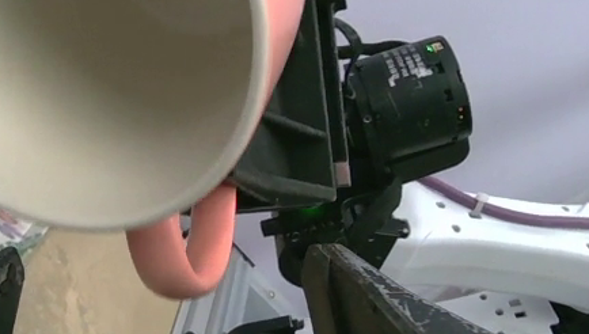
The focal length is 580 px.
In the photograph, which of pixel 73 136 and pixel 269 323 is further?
pixel 269 323

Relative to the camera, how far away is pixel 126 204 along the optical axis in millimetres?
105

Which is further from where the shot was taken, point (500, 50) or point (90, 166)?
point (500, 50)

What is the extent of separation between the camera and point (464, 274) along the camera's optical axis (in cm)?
38.8

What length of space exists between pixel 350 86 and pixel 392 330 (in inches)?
8.12

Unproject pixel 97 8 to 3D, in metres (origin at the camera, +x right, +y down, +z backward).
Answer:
(-0.050, -0.040, -0.141)

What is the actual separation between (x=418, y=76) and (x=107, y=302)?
394 millimetres

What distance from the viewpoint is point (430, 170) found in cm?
33.2

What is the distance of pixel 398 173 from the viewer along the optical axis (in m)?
0.327

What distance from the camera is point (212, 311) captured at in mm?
681

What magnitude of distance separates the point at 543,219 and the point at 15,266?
0.351m

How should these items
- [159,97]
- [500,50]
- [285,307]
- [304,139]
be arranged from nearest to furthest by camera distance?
1. [159,97]
2. [304,139]
3. [500,50]
4. [285,307]

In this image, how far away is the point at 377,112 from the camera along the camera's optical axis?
295mm

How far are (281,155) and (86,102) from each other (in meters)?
0.087

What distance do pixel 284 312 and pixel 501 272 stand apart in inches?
18.49

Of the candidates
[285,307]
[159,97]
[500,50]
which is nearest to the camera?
[159,97]

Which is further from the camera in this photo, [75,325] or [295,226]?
[75,325]

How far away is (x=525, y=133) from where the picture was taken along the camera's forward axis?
2.473 ft

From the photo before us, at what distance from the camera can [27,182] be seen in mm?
104

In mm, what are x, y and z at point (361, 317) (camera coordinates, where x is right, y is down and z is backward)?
(13, 31, -123)

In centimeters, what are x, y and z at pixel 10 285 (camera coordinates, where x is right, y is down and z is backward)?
(-6.8, 2.8, -13.0)

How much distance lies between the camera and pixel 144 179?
0.110 meters

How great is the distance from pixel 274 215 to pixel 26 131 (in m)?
0.230
